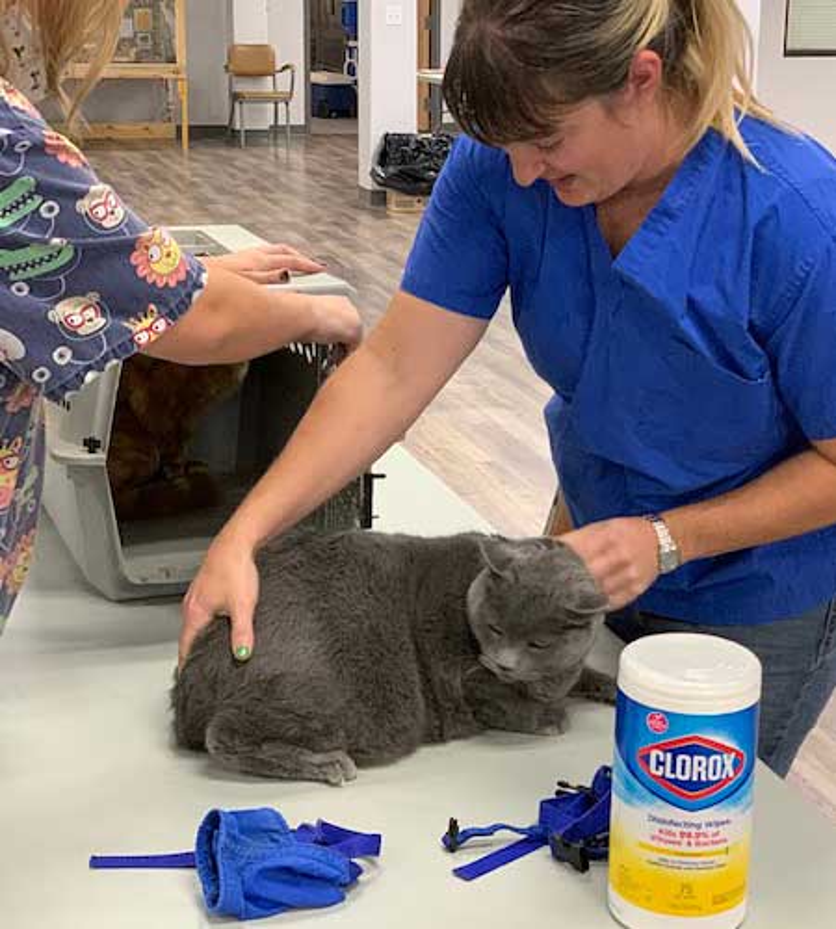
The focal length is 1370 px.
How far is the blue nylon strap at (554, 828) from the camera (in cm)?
95.5
